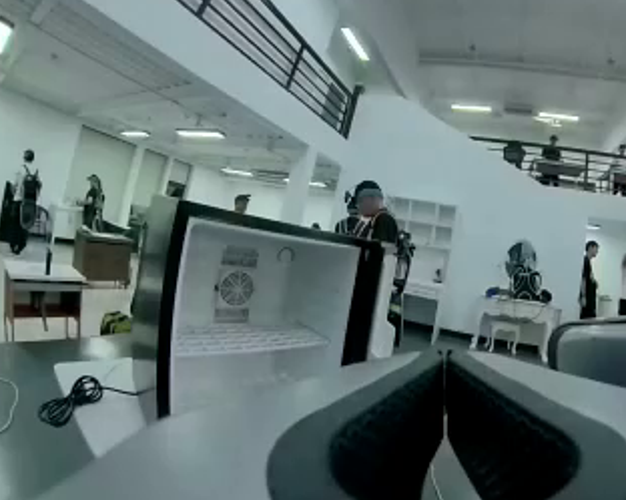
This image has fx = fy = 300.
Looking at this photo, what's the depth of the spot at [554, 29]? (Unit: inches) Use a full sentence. From the lens, the spot at [554, 29] is about 105in away.
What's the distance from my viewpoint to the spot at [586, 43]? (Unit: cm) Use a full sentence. The spot at [586, 43] sits 253cm from the camera.
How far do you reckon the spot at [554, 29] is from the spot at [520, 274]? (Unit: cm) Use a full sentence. The spot at [520, 274] lies at a distance from the spot at [554, 29] of about 373cm.
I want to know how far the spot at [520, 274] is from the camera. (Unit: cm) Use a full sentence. The spot at [520, 274] is at a depth of 304cm.
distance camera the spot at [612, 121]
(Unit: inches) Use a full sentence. The camera is separated from the spot at [612, 121] by 137in.
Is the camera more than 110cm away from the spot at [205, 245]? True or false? false
